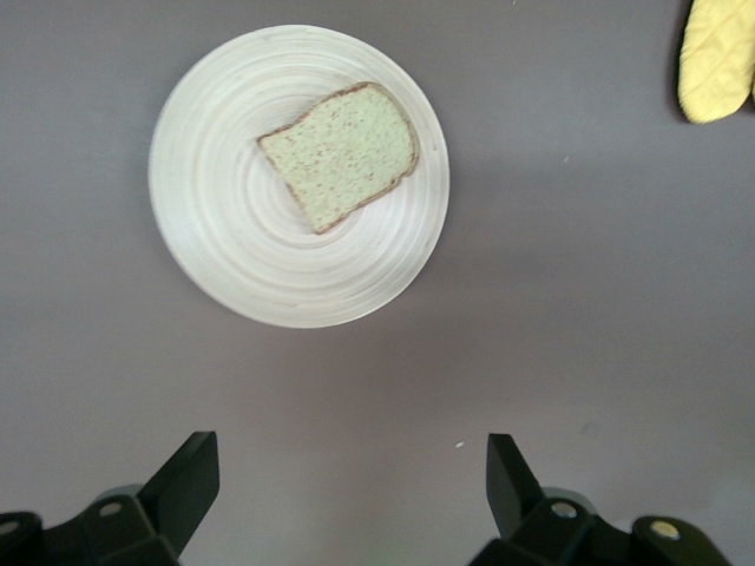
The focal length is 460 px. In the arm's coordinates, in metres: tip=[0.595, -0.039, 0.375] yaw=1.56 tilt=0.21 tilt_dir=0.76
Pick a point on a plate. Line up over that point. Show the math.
Plate: pixel (234, 229)
Spot straight below the gripper: (323, 268)
Gap right in the picture ≈ -0.094 m
Gap up in the picture ≈ 0.047 m
Picture right, in the arm's axes = (cos(yaw), sin(yaw)) = (cos(1.56), sin(1.56)) = (0.011, 1.000)
Picture up, in the arm's axes = (-sin(yaw), cos(yaw)) = (-1.000, 0.011)
Move = gap right × picture right + gap up × picture up = -0.094 × (0.011, 1.000) + 0.047 × (-1.000, 0.011) = (-0.048, -0.093) m
Target = tip + move = (0.595, -0.039) + (-0.048, -0.093) = (0.547, -0.132) m
Distance to move = √((-0.048)² + (-0.093)²) = 0.105 m
Lined up before the move (within 0.02 m)? 0.105 ≥ 0.02, so no
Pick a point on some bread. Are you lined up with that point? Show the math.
Bread: pixel (352, 146)
Spot straight below the gripper: (323, 268)
Gap right in the picture ≈ 0.034 m
Gap up in the picture ≈ 0.129 m
Picture right, in the arm's axes = (cos(yaw), sin(yaw)) = (cos(1.56), sin(1.56)) = (0.011, 1.000)
Picture up, in the arm's axes = (-sin(yaw), cos(yaw)) = (-1.000, 0.011)
Move = gap right × picture right + gap up × picture up = 0.034 × (0.011, 1.000) + 0.129 × (-1.000, 0.011) = (-0.129, 0.035) m
Target = tip + move = (0.595, -0.039) + (-0.129, 0.035) = (0.466, -0.004) m
Distance to move = √((-0.129)² + 0.035²) = 0.134 m
Lined up (within 0.02 m)? 0.134 ≥ 0.02, so no
